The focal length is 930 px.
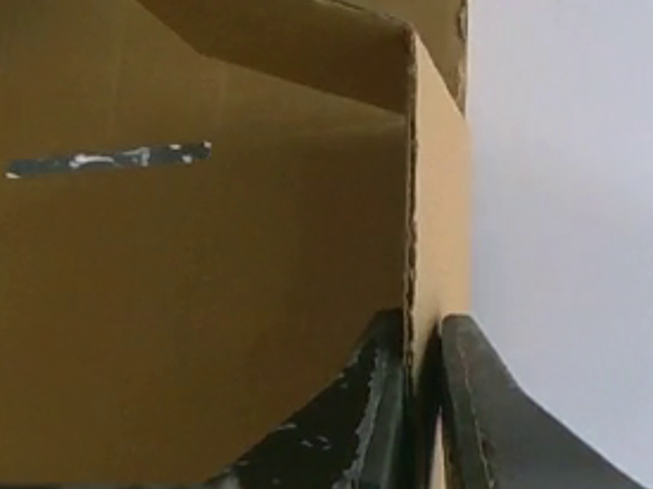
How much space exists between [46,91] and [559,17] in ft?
1.557

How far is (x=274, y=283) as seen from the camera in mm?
208

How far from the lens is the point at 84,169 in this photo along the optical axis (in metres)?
0.238

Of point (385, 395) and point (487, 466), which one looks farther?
point (385, 395)

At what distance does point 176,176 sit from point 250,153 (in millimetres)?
20

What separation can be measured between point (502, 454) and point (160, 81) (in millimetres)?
168

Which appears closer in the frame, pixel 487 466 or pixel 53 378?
pixel 487 466

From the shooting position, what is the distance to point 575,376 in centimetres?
78.4

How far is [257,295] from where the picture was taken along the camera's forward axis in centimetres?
20.9

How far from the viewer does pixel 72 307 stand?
0.763 feet

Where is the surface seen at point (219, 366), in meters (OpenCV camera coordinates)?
(-0.023, 0.027, 0.210)

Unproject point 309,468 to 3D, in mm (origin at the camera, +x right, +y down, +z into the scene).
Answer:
(-1, 20, 84)

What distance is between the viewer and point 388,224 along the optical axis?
0.197 m

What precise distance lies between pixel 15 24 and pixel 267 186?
9.0 cm

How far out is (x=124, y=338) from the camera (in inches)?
8.83

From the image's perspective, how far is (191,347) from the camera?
0.705ft

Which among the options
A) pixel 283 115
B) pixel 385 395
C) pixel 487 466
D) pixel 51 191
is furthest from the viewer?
pixel 51 191

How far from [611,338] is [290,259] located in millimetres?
605

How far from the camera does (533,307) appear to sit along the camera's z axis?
0.763 m

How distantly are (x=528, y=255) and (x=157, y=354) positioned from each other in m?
0.560

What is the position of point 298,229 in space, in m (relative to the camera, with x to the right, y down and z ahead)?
(-0.006, -0.004, 0.207)

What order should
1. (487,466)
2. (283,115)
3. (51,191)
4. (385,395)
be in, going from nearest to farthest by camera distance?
(487,466)
(385,395)
(283,115)
(51,191)

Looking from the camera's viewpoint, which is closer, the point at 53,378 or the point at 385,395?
the point at 385,395
